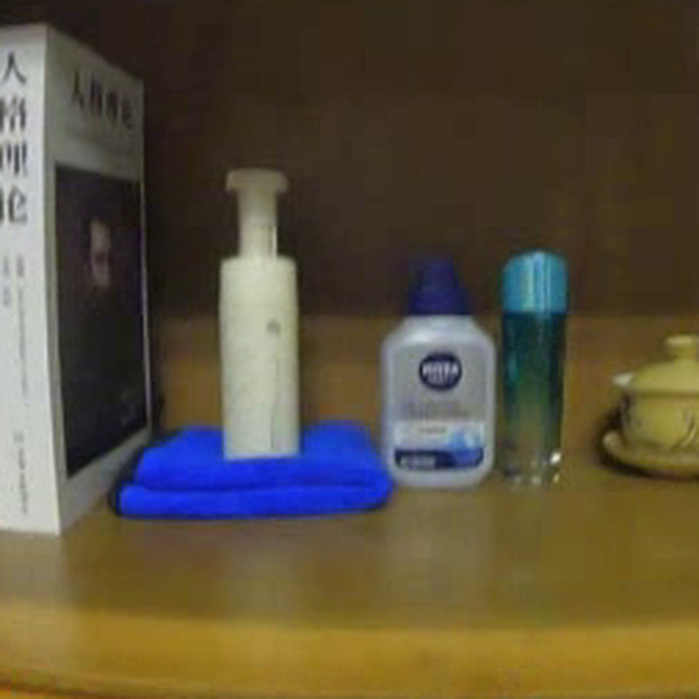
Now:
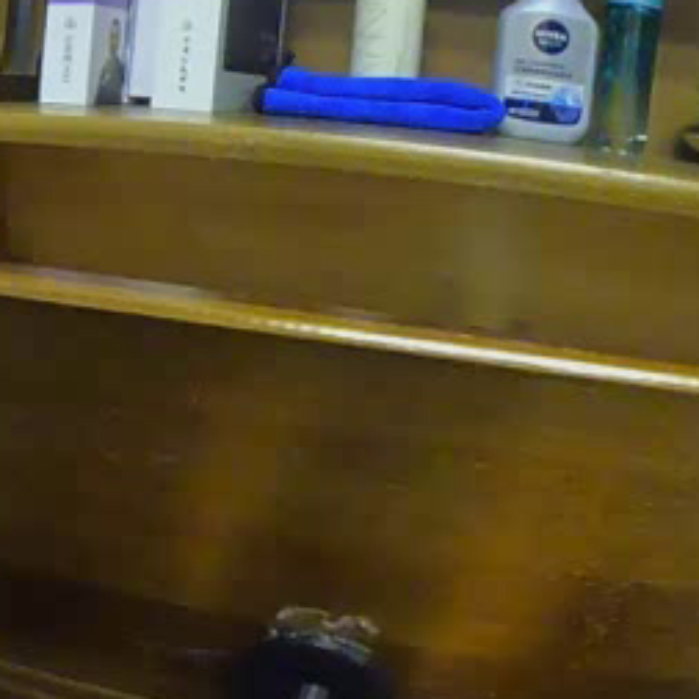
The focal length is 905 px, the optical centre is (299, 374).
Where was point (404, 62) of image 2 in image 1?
[278, 416]
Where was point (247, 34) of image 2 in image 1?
[97, 411]
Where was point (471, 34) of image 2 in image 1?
[355, 347]
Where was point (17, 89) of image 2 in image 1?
out of view
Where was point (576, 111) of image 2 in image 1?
[477, 451]
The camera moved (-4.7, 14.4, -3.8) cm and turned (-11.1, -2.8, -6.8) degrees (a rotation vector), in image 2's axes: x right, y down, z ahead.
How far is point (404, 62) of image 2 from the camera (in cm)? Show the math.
Same point in image 1: (278, 416)
Lens distortion: too large to triangulate
Depth by eye ≈ 51.3 cm
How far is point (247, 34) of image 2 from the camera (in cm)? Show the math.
Same point in image 1: (97, 411)
Lens distortion: too large to triangulate
Depth by eye ≈ 48.1 cm
